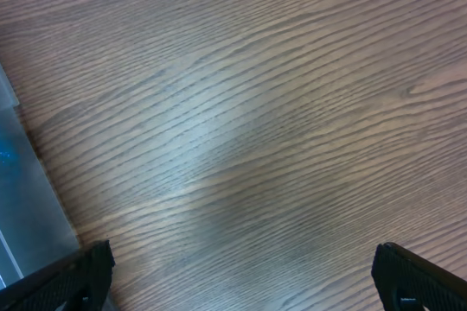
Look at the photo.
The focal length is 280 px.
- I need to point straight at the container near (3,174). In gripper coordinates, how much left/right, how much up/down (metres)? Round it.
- 0.20 m to the left, 0.04 m down
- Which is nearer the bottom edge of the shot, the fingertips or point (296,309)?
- point (296,309)
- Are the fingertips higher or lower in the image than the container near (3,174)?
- lower
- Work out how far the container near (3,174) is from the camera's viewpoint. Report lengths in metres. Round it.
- 0.23 m
